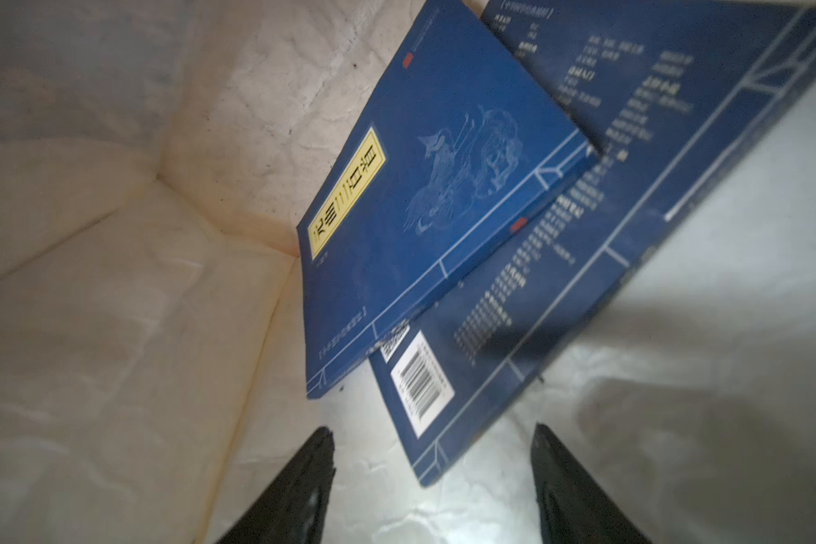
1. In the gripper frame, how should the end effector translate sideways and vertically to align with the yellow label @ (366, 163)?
left: 1.8 inches, then up: 2.1 inches
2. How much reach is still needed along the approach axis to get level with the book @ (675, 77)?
1.9 inches
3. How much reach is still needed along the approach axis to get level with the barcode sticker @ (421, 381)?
1.9 inches
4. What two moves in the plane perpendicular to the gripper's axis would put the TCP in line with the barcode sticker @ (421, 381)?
left: 0.2 inches, then down: 1.0 inches
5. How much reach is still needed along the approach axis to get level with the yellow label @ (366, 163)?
5.8 inches
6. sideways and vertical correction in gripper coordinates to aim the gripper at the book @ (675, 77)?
right: 3.0 inches, then up: 3.7 inches
